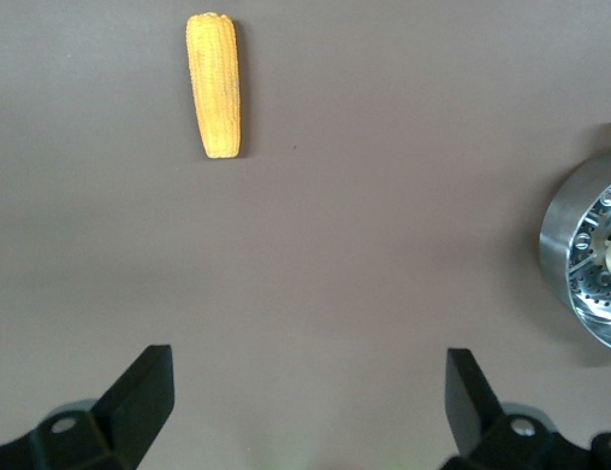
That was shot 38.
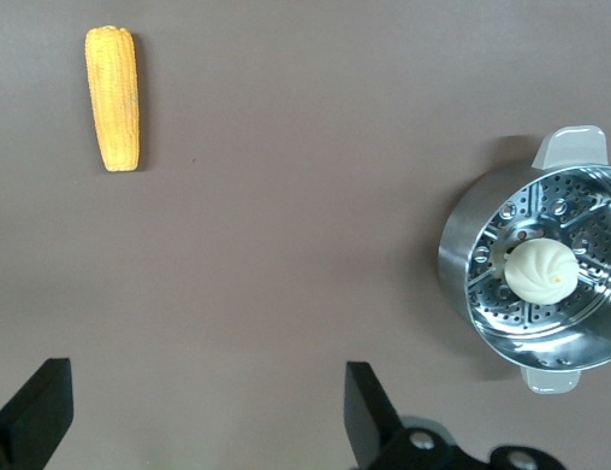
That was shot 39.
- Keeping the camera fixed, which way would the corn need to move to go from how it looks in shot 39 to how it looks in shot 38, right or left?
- right
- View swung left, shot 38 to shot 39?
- no
